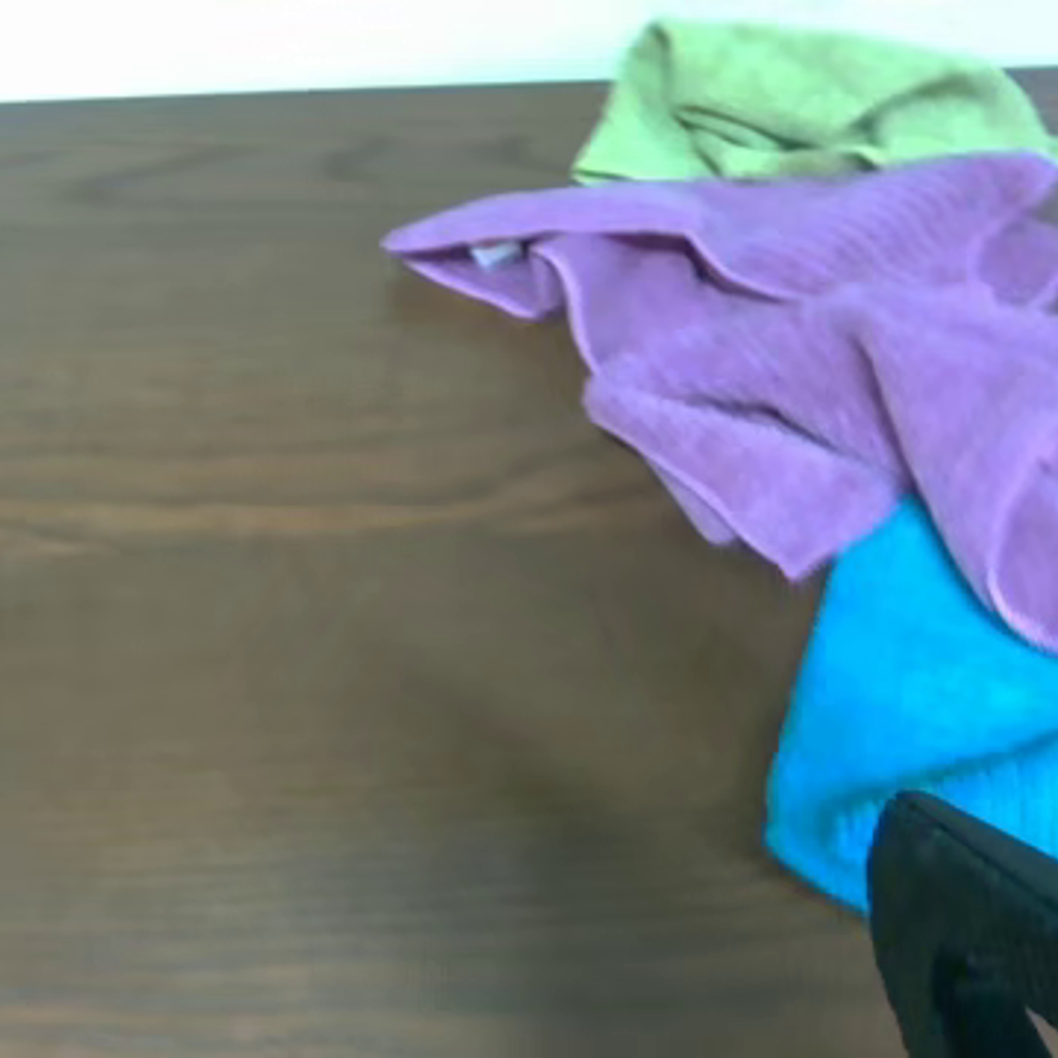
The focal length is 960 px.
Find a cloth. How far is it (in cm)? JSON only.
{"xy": [745, 101], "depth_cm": 46.8}
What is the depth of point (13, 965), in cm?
25.8
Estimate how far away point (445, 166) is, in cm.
51.5
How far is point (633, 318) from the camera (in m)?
0.406
